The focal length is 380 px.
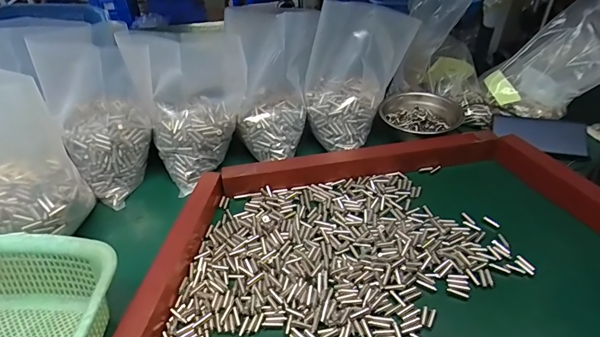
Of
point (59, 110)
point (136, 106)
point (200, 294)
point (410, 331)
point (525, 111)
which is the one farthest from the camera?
point (525, 111)

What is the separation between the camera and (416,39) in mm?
598

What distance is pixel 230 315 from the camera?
0.383 meters

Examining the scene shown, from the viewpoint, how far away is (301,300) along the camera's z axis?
0.387 metres

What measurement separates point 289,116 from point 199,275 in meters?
0.262

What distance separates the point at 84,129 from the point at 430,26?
51.9 centimetres

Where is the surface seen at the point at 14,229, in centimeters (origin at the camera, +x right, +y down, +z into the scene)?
(-31.3, 6.7, 41.1)

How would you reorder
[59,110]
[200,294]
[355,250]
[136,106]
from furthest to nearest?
[136,106] > [59,110] > [355,250] > [200,294]

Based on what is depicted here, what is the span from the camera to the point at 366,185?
527 mm

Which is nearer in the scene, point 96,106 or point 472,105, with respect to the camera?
point 96,106

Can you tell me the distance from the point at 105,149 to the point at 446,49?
1.997 feet

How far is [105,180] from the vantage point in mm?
522

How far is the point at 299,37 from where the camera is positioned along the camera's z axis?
51.8 centimetres

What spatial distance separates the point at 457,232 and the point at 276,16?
0.361 m

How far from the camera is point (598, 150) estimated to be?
561mm

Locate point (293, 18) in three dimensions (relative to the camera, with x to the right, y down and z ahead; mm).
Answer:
(-9, -199, 501)

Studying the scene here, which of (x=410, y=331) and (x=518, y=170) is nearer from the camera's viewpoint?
(x=410, y=331)

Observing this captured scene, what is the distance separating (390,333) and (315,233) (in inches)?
5.63

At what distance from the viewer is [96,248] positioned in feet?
1.186

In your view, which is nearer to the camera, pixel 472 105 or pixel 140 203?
pixel 140 203

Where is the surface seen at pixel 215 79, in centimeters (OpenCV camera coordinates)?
(-12.5, -13.2, 55.4)

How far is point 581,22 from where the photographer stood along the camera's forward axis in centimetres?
57.0

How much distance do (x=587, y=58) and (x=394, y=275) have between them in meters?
0.457
